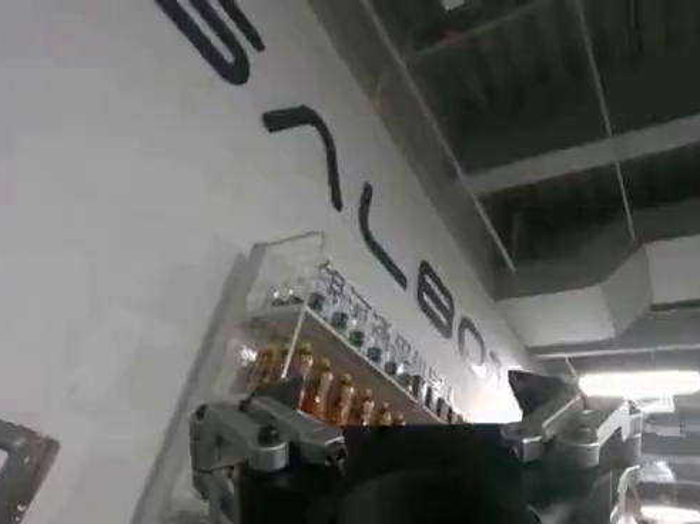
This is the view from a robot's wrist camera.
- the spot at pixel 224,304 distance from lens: 72.0 centimeters
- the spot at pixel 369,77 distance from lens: 117.8 centimeters
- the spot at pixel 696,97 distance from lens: 112.5 centimeters
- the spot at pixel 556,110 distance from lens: 133.4 centimeters
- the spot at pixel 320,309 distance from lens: 70.7 centimeters
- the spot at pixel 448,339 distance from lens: 125.0 centimeters
